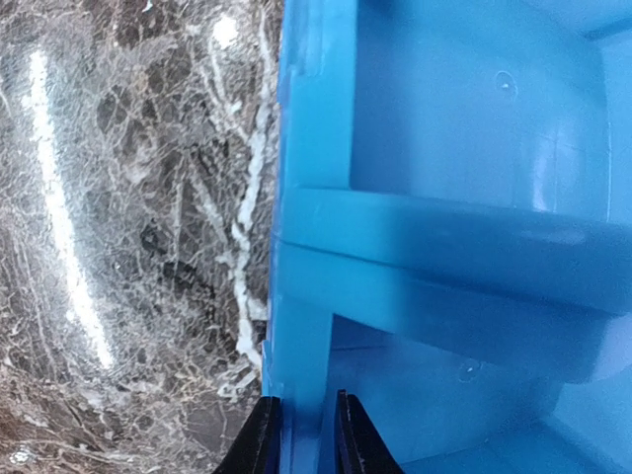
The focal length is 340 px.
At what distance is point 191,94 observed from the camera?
0.121 meters

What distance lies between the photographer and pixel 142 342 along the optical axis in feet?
0.430

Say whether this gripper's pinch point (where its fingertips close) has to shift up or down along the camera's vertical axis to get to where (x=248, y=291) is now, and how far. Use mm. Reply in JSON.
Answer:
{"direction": "up", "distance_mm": 30}

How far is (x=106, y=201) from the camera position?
0.394 feet

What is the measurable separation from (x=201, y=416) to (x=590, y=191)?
25.1 centimetres

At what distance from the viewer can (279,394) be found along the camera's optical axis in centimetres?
8.4

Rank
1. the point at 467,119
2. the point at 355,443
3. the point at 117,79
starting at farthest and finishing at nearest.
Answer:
the point at 467,119, the point at 117,79, the point at 355,443

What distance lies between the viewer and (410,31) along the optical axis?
125 millimetres

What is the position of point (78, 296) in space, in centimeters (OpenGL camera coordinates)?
(-9.9, -2.5, -12.3)

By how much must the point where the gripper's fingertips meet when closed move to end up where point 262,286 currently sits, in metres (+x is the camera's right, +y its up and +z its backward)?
(-0.019, 0.032, -0.044)

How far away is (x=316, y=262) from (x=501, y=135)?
0.125 m

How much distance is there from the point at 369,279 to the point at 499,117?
12.6 centimetres

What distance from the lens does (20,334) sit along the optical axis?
0.118 metres

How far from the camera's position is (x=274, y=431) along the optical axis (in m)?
0.079

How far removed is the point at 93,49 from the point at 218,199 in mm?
88

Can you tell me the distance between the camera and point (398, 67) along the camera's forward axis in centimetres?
12.7

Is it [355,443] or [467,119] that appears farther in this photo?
[467,119]

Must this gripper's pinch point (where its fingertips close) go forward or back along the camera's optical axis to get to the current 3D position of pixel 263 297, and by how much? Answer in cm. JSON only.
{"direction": "forward", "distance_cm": 4.5}

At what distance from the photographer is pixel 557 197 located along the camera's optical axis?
0.149 meters

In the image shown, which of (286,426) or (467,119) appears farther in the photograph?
(467,119)

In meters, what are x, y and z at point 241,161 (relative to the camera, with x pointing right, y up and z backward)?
(-0.026, 0.030, -0.129)

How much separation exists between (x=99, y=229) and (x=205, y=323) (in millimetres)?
60

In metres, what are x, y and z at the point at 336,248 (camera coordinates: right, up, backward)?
(0.006, -0.002, -0.067)

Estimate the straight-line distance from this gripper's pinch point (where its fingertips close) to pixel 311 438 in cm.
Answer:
1.0

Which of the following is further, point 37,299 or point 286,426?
point 37,299

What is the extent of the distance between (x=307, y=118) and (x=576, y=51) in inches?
7.68

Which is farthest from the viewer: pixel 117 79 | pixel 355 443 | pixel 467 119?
pixel 467 119
